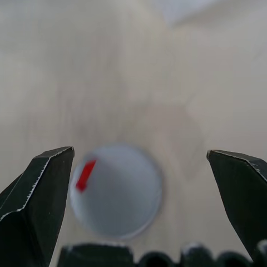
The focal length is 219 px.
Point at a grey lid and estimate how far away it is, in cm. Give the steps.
Location: (115, 192)
Edge pixels: (101, 234), (132, 146)
Size in pixels = √((132 − 101)² + (234 − 146)²) = 93 px
Physical size ≈ 5.2 cm
Depth = focal length × physical size ÷ size in pixels = 219 × 5.2 ÷ 93 = 12.2 cm
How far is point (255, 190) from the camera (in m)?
0.070
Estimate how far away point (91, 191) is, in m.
0.122
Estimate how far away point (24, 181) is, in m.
0.065
